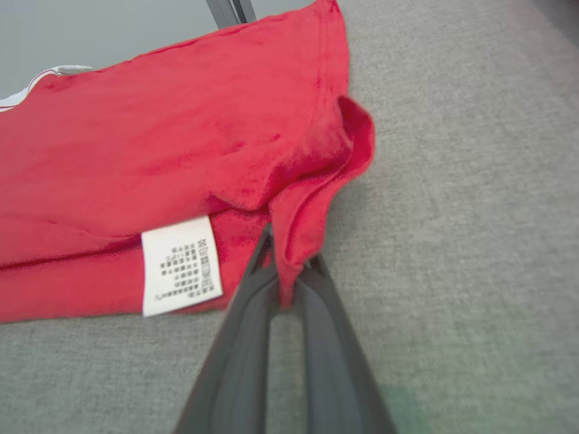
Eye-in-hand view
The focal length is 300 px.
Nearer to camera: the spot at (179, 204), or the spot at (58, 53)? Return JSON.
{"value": "spot at (179, 204)"}
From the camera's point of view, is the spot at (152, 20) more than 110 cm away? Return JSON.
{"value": false}
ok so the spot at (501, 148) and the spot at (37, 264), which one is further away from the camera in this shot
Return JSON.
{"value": "spot at (37, 264)"}
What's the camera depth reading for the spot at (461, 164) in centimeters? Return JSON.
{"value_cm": 11.0}
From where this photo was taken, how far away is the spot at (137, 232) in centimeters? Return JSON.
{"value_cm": 11.6}
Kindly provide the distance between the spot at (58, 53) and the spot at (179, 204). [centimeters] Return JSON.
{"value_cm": 65.5}
